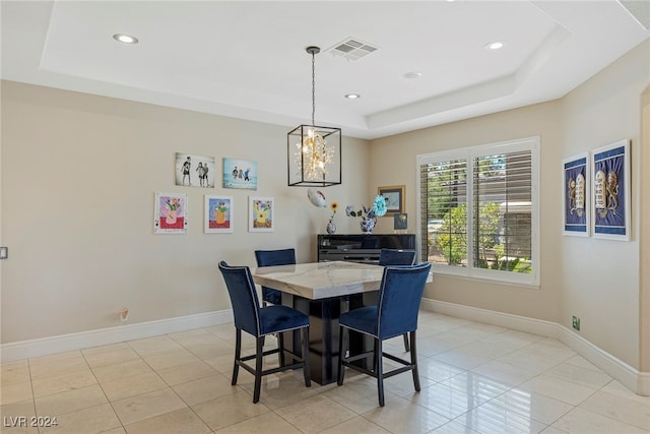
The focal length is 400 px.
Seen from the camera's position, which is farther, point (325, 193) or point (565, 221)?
point (325, 193)

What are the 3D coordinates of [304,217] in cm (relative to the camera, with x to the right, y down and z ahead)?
(-31, 0, 586)

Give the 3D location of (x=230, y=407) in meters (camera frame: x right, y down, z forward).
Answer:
(-0.67, 1.35, 2.81)

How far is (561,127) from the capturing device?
4352 millimetres

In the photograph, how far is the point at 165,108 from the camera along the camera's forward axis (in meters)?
4.63

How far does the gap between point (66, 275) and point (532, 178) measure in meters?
5.21

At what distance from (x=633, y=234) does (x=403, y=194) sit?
130 inches

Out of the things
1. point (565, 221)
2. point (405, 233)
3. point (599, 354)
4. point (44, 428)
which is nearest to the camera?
point (44, 428)

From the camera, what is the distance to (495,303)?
497 centimetres

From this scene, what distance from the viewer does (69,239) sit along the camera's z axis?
405 cm

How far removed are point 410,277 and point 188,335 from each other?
9.47ft

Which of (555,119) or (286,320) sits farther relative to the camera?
(555,119)

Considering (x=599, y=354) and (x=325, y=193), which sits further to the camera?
(x=325, y=193)

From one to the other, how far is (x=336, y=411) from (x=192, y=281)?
276cm

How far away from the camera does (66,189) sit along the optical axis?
13.2 feet

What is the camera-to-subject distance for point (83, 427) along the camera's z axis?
8.34 ft

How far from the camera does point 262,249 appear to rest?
5.42 m

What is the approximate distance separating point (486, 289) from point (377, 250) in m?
1.50

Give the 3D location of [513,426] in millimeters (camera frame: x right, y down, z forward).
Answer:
(1211, 1345, 2545)

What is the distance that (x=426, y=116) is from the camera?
514cm

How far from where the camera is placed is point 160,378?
3320mm

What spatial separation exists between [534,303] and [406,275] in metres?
2.61

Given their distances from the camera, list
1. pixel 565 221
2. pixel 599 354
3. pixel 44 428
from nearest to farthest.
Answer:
pixel 44 428, pixel 599 354, pixel 565 221
